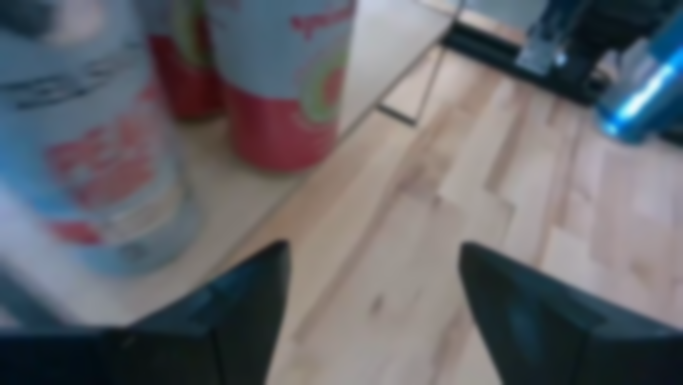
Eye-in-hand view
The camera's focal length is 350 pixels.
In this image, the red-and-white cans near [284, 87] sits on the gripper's left.
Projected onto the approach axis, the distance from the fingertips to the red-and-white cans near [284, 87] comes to 59 mm.
